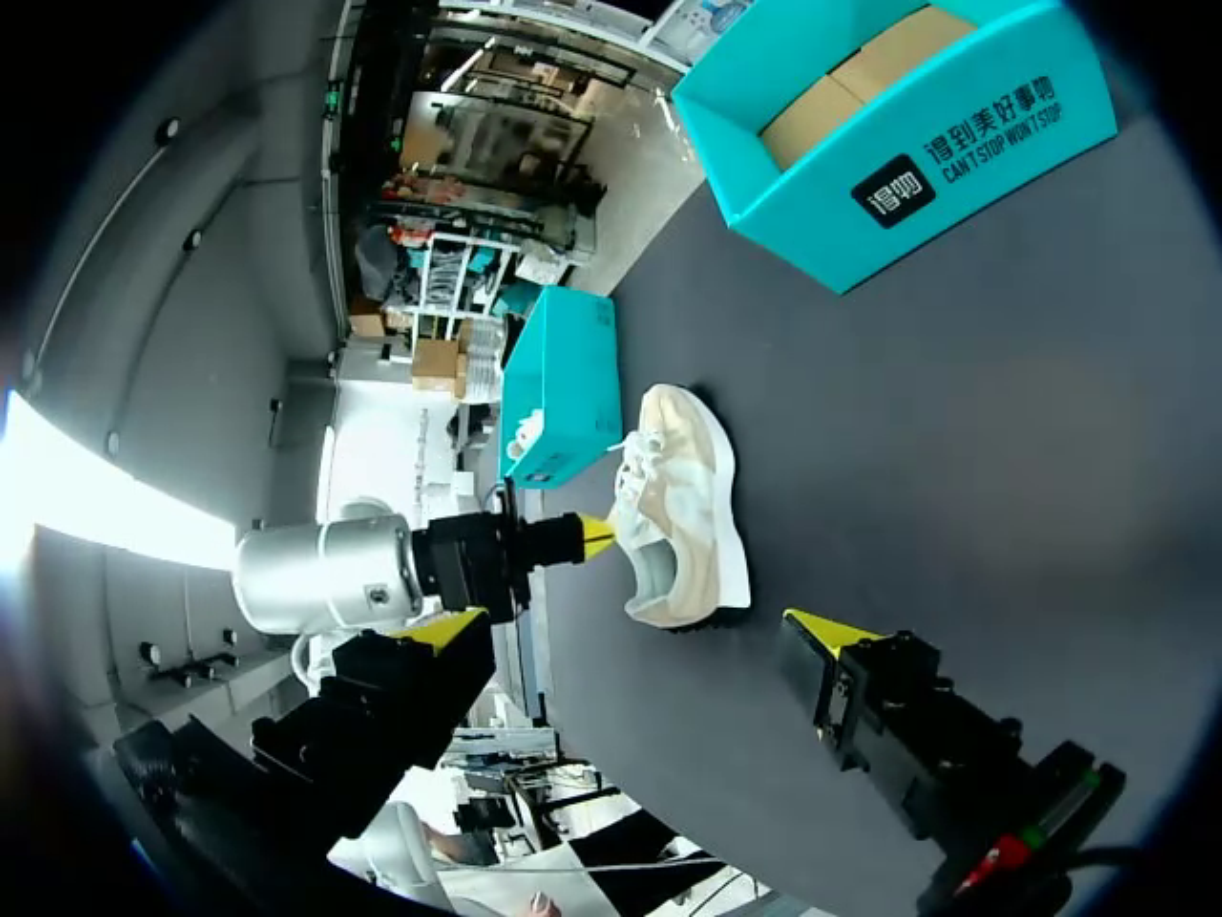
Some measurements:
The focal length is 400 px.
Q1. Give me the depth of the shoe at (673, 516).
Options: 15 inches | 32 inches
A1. 15 inches

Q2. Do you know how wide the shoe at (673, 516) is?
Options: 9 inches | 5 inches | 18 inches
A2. 5 inches

